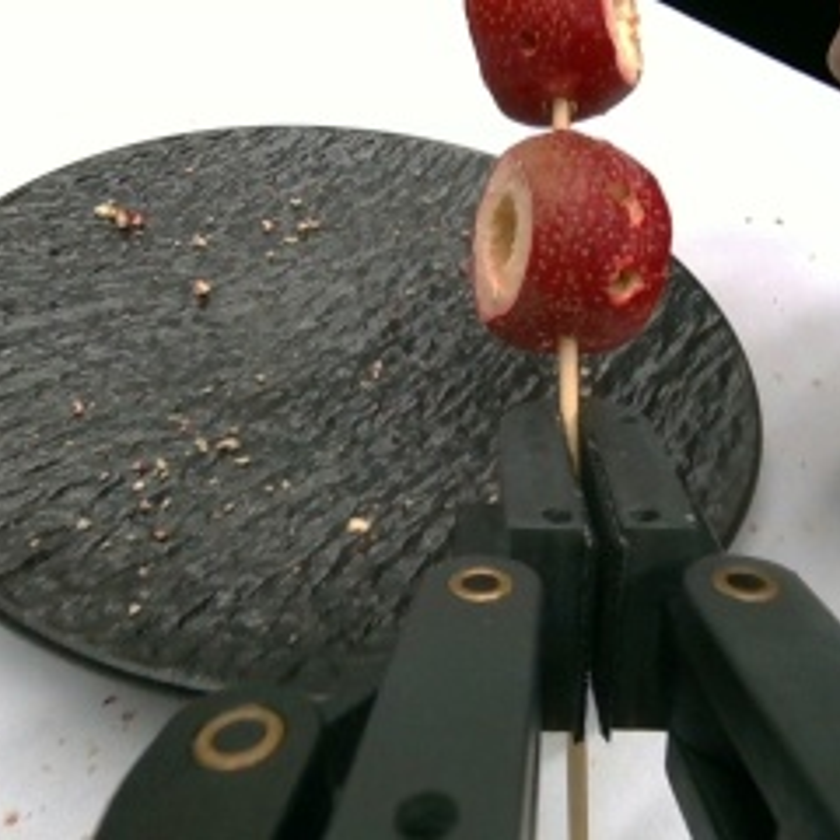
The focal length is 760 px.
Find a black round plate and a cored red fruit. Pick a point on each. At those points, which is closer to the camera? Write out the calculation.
Black round plate: at (176, 470), depth ≈ 16.4 cm
Cored red fruit: at (575, 215), depth ≈ 9.1 cm
Comparison: 9.1 < 16.4
Closer: cored red fruit
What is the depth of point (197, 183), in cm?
23.5
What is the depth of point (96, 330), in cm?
18.8
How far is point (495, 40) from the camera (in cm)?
10.4
